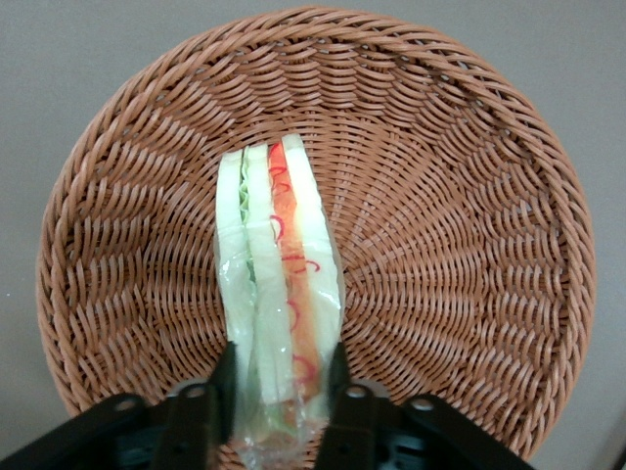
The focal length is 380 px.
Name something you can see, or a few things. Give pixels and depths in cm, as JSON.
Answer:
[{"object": "sandwich", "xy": [279, 273], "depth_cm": 15.3}]

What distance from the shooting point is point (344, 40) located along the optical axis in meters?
0.190

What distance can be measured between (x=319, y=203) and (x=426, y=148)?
0.104 metres

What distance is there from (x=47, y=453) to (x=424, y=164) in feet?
0.719

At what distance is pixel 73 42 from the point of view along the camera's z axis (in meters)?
0.232

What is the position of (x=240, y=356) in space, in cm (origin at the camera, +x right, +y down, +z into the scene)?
(-2.9, 4.4, 14.4)

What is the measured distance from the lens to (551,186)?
0.195 metres

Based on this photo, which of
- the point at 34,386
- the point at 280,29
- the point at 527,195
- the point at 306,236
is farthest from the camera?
the point at 34,386

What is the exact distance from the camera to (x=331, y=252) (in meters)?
0.159

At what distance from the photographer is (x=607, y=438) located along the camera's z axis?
278 mm

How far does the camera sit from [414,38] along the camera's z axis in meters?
0.186

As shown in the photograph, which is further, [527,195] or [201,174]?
[201,174]

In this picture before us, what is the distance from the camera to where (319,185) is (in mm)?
236

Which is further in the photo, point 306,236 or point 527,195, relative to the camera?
point 527,195

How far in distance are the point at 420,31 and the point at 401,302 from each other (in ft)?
0.502

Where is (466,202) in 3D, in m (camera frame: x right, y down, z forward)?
(0.096, -0.024, 0.241)

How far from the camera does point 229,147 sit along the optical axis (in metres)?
0.234

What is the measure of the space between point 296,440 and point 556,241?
168 millimetres
